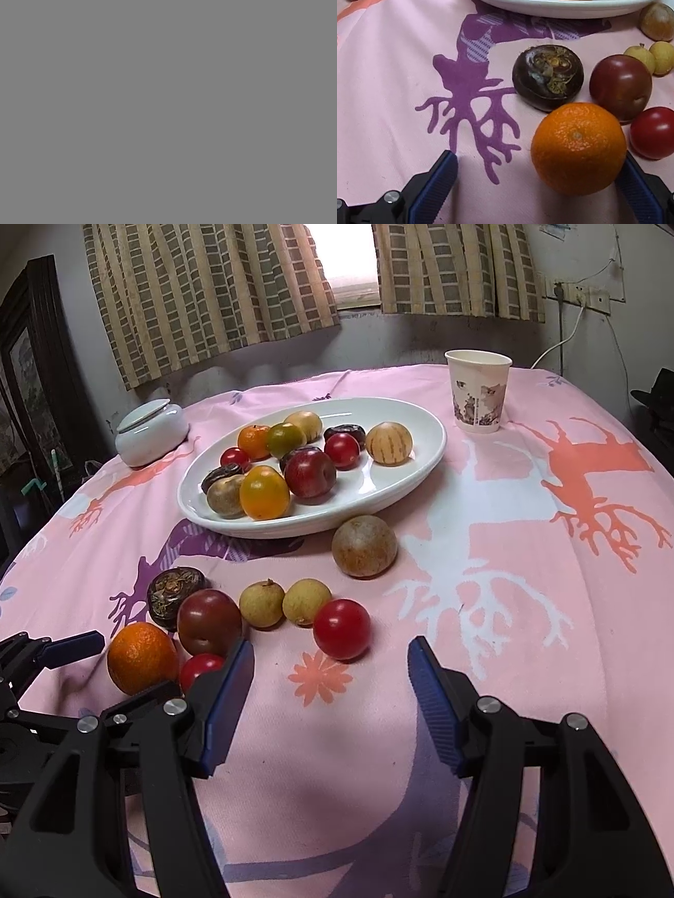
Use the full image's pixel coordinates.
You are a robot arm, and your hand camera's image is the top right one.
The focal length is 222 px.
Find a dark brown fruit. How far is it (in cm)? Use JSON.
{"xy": [548, 77], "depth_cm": 12.4}
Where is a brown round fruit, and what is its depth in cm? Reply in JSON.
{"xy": [658, 22], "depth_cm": 16.7}
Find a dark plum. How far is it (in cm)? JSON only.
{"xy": [621, 87], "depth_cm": 11.4}
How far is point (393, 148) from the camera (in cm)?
12.3
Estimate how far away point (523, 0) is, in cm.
15.5
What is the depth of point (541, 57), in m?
0.13
